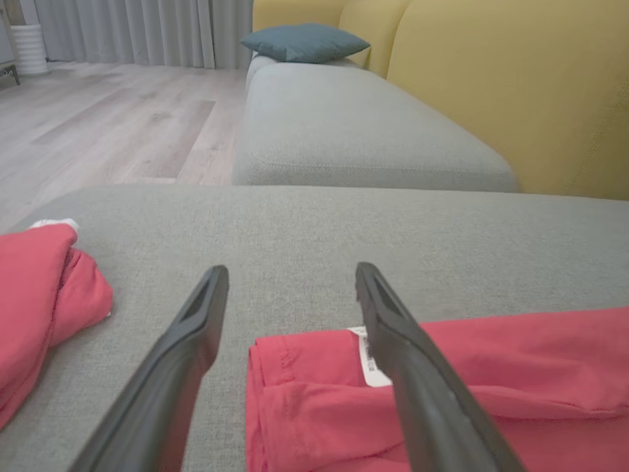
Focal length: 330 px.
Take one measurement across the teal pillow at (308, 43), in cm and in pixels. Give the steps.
Actual size ≈ 64.2 cm
Edges: (242, 43), (368, 43)
Apparent size = 368 - 242 = 126 px
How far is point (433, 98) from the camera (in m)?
1.038
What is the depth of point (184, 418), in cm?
6.7
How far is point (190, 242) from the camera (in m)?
0.304
